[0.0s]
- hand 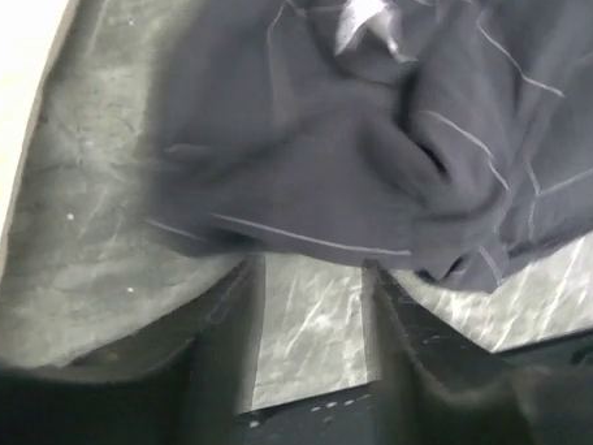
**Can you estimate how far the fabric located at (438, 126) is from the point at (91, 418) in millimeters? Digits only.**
214

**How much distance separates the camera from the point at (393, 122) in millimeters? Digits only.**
238

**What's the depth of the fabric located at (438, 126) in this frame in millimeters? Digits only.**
235

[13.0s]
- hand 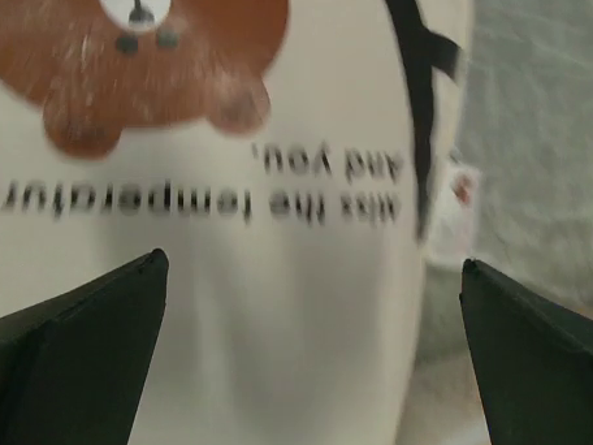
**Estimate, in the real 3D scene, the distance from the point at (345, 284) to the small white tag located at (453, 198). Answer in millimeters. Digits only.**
160

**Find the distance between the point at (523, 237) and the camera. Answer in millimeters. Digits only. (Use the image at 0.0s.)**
367

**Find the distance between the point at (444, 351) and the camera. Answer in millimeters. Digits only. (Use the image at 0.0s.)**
80

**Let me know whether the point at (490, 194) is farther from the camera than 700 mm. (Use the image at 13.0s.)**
no

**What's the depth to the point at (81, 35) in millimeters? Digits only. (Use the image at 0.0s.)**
214

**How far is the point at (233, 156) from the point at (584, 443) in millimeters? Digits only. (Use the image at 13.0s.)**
136

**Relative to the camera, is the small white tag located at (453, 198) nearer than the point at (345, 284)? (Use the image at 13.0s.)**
no

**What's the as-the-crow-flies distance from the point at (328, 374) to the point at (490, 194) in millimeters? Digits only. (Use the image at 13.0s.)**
195

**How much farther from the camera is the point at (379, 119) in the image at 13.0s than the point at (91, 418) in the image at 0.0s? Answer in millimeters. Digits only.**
146

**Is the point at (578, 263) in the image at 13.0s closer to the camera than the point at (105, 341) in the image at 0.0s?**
no

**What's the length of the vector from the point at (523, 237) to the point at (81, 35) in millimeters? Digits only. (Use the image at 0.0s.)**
312

